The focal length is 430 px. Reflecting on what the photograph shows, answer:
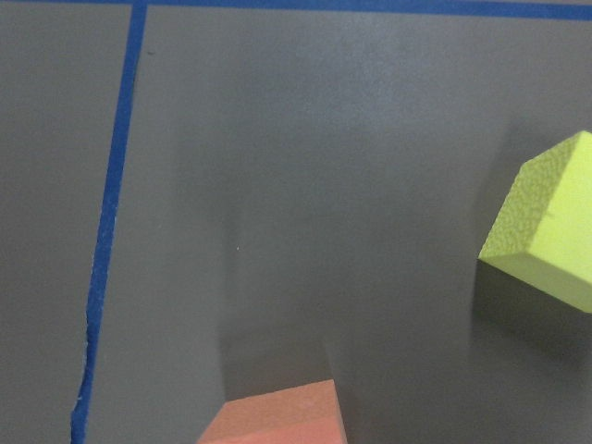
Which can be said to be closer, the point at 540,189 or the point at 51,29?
the point at 540,189

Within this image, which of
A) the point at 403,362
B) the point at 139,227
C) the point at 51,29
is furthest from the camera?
the point at 51,29

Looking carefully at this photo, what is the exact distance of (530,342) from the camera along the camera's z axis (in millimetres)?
232

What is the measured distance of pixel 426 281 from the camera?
0.787ft

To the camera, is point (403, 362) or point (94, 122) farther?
point (94, 122)

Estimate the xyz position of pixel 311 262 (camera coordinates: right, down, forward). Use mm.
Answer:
(9, 24, 246)

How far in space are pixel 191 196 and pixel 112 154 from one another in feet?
0.188

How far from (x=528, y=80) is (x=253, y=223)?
0.182 meters

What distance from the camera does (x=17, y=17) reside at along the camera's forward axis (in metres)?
0.280

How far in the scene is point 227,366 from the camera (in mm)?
242

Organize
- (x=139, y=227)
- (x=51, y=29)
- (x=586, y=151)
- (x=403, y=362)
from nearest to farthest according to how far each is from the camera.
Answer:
(x=586, y=151) → (x=403, y=362) → (x=139, y=227) → (x=51, y=29)

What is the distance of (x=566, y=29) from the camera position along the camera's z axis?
9.93 inches

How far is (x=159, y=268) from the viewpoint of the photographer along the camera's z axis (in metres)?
0.252

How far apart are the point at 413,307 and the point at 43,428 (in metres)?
0.223

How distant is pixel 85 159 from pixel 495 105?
24.9cm

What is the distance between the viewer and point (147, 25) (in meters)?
0.272

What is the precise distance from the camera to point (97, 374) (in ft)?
0.810

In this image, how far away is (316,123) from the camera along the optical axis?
25.6 centimetres

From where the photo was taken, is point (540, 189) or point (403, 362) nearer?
point (540, 189)

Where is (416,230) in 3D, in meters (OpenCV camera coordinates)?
(0.069, 0.006, 0.244)

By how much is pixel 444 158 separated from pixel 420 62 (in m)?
0.061

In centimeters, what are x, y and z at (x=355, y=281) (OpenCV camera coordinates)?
(3.4, 3.5, 24.3)

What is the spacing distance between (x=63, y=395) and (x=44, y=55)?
21.2 cm
